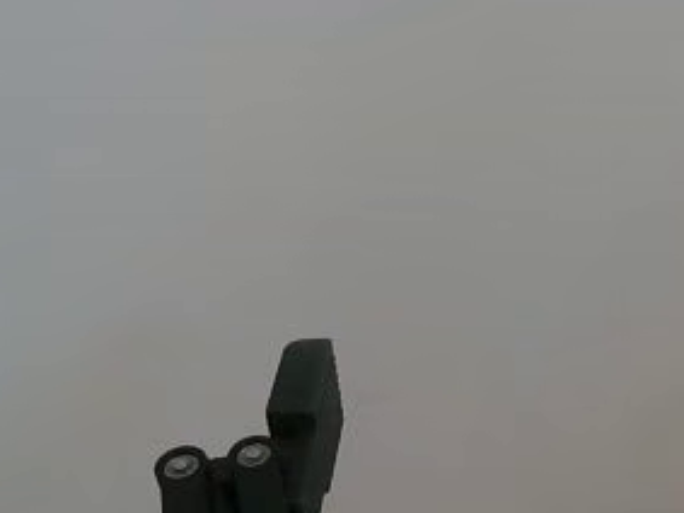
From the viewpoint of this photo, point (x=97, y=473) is 36 cm away.
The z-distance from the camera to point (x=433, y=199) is 38 cm.
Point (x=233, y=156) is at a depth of 36 cm.
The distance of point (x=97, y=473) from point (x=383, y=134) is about 16 cm.
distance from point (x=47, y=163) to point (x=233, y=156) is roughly 6 cm
